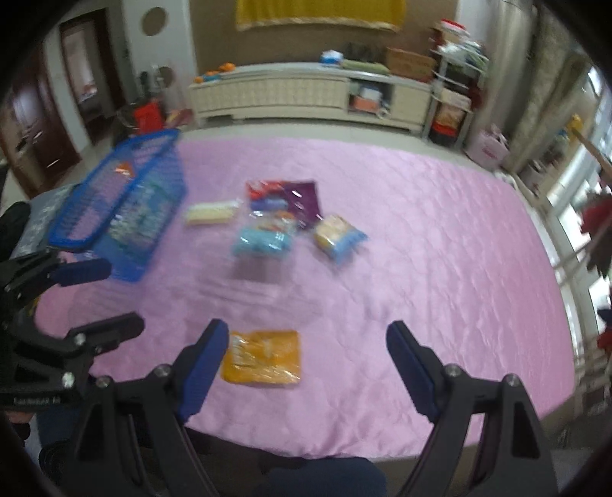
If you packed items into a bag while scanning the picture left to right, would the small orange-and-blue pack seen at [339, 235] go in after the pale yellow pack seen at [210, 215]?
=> Yes.
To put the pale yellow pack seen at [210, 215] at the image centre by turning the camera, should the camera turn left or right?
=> Left.
